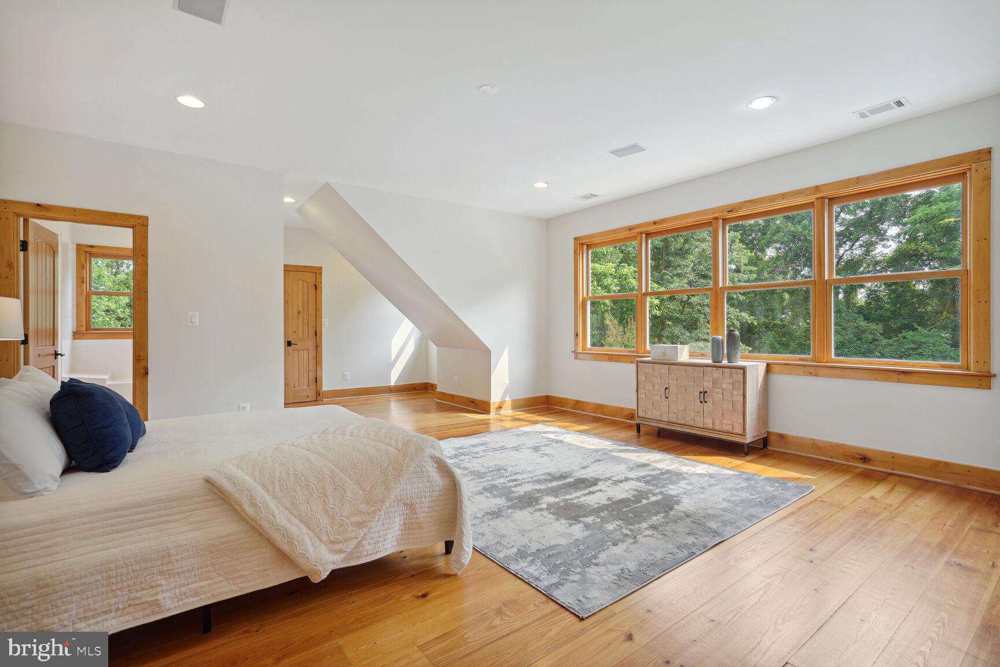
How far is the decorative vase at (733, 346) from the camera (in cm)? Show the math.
Endpoints: (733, 328), (733, 363)
Actual span ≈ 33.1 cm
Span in pixels = 363 − 328 = 35 px
Focal length ≈ 440 px
Distance = focal length × actual span / span in pixels = 440 × 33.1 / 35 = 416.1 cm
